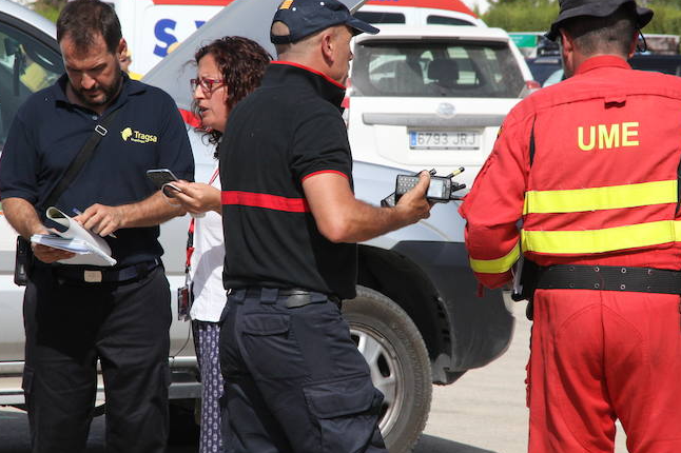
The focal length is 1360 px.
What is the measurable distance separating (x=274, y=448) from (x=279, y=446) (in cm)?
2

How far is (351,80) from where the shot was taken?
10827mm

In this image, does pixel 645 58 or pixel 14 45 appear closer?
pixel 14 45

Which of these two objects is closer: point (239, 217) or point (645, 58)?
point (239, 217)

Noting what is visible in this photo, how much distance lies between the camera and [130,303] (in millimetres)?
4441

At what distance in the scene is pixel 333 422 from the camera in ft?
12.1

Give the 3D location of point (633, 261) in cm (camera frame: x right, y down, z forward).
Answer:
(79, 10, 370)

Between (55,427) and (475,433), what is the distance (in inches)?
120

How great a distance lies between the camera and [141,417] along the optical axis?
176 inches

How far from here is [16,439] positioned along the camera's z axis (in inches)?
270

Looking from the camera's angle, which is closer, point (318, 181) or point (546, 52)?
point (318, 181)

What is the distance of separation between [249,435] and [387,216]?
0.74 m

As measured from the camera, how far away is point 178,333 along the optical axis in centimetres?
559

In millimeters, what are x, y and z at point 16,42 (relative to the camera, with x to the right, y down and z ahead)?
(-1306, -741, 5459)

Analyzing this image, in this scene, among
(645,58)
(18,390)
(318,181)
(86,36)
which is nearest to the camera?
(318,181)

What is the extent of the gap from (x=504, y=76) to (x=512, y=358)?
299cm

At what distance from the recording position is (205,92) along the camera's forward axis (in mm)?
4454

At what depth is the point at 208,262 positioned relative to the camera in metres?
4.53

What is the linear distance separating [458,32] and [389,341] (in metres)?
5.61

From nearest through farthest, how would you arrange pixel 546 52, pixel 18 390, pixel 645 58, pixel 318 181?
pixel 318 181 < pixel 18 390 < pixel 645 58 < pixel 546 52

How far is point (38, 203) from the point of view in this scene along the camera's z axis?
4.42 m

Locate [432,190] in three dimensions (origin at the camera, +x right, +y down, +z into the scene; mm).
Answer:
(252, -99, 3719)
